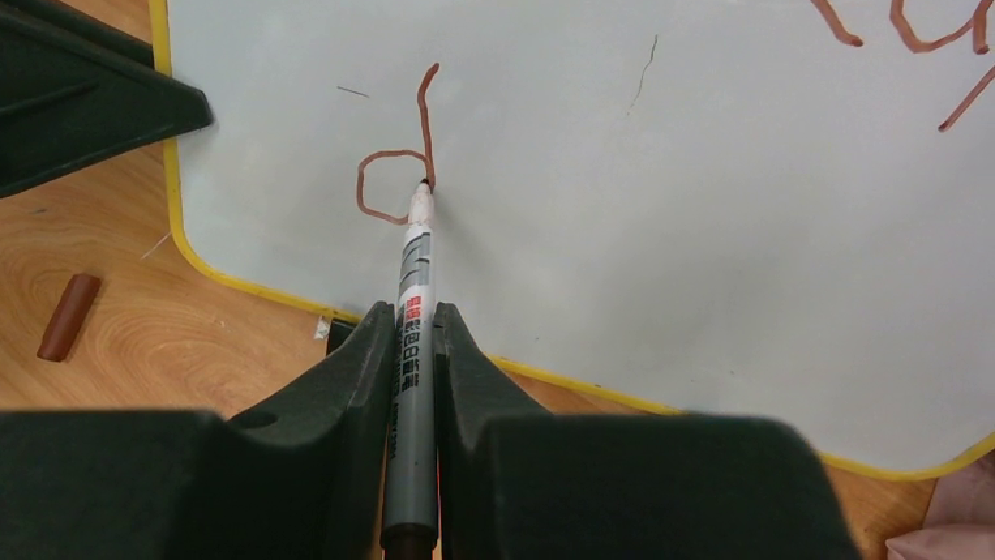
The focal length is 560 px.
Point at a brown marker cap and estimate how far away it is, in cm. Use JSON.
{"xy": [81, 289], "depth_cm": 26.4}
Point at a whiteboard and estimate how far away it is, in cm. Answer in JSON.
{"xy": [715, 236], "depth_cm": 19.3}
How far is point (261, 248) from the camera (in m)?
0.231
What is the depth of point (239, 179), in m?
0.213
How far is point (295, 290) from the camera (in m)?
0.242
